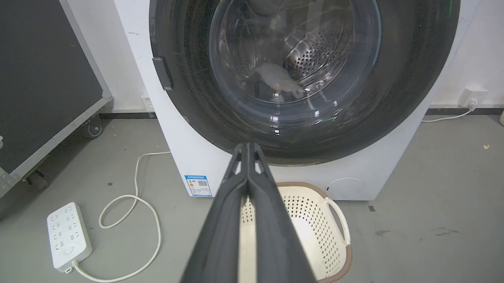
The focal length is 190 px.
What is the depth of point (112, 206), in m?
0.690
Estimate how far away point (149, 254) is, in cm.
55.2
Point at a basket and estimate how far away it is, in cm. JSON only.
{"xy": [326, 246], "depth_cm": 48.7}
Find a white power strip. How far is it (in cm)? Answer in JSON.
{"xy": [69, 238], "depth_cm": 57.4}
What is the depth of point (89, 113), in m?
0.947
